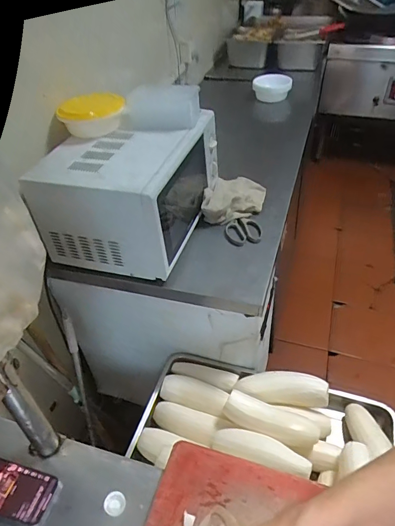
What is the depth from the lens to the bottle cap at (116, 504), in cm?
57.8
